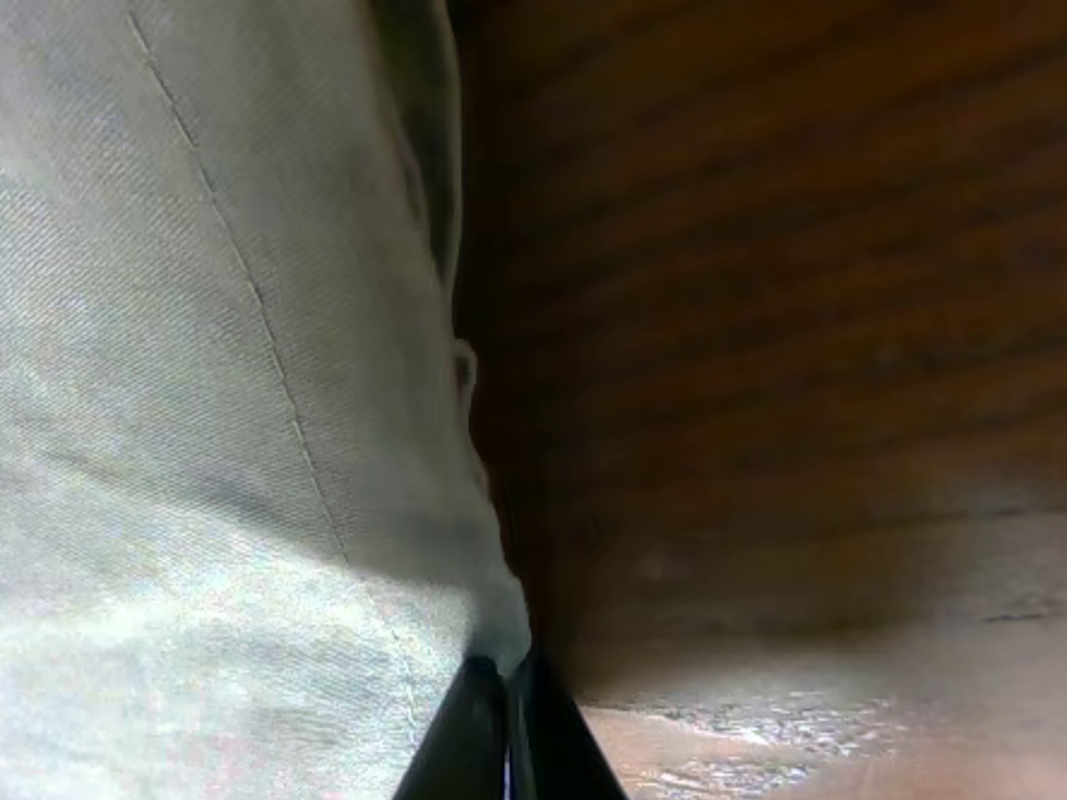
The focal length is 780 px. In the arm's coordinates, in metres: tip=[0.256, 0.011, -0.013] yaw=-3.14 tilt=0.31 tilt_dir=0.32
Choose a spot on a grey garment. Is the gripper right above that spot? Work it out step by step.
Grey garment: at (126, 580)
Where the gripper would land: (498, 715)
Gap right in the image ≈ -0.049 m
Gap up in the image ≈ 0.011 m
Image right, in the arm's axes = (cos(yaw), sin(yaw)) = (cos(-3.14), sin(-3.14)) = (-1.000, -0.002)
Image up, in the arm's axes = (-sin(yaw), cos(yaw)) = (0.002, -1.000)
Move = gap right × image right + gap up × image up = -0.049 × (-1.000, -0.002) + 0.011 × (0.002, -1.000) = (0.049, -0.011) m
New position = tip + move = (0.256, 0.011) + (0.049, -0.011) = (0.305, 0.000) m
Length of the move = √(0.049² + (-0.011)²) = 0.050 m
Lined up (within 0.02 m)? 0.050 ≥ 0.02, so no
